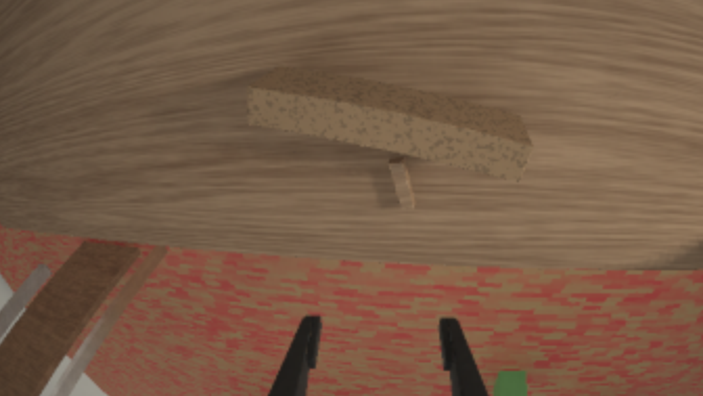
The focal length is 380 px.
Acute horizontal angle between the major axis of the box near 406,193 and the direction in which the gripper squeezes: 75°
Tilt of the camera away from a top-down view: 37°
